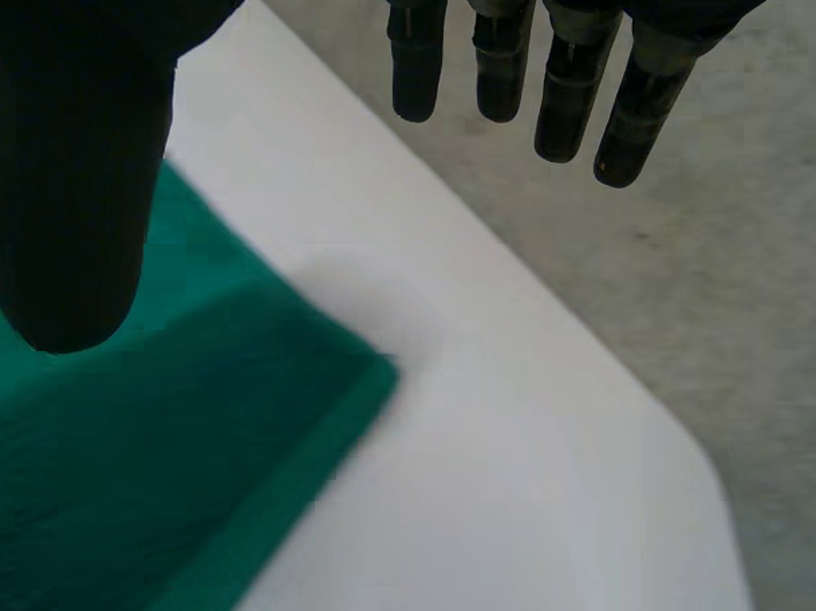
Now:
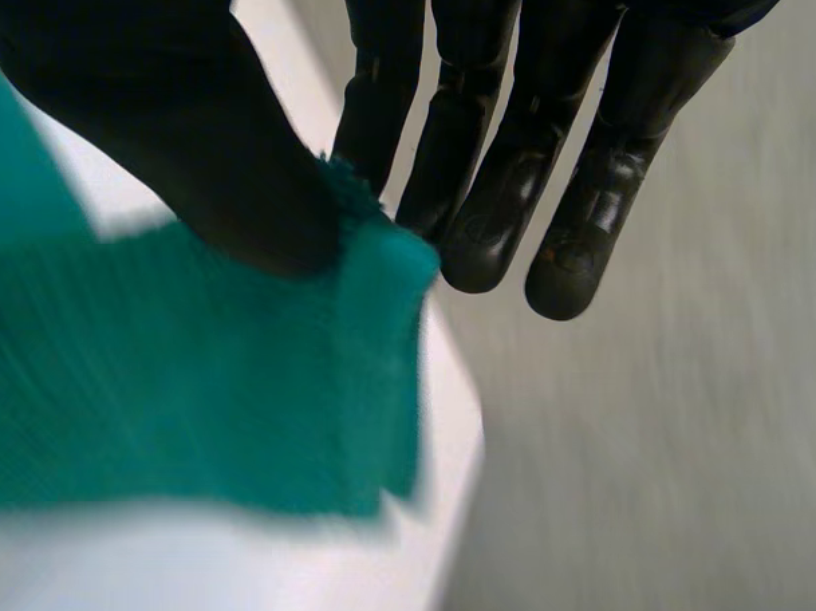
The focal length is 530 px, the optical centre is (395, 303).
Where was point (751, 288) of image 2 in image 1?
out of view
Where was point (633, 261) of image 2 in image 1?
out of view
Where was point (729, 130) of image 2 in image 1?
out of view
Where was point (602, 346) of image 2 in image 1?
out of view
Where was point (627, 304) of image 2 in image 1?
out of view
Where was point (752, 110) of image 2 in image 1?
out of view
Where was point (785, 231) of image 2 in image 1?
out of view
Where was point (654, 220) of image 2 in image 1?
out of view
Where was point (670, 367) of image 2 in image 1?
out of view
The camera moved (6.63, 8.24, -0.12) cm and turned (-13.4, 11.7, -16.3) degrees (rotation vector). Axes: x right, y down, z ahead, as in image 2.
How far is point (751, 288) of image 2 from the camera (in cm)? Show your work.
Same point in image 1: out of view, so can't triangulate
Depth: about 54.8 cm
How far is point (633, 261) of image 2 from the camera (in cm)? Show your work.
Same point in image 1: out of view, so can't triangulate
Depth: about 57.9 cm
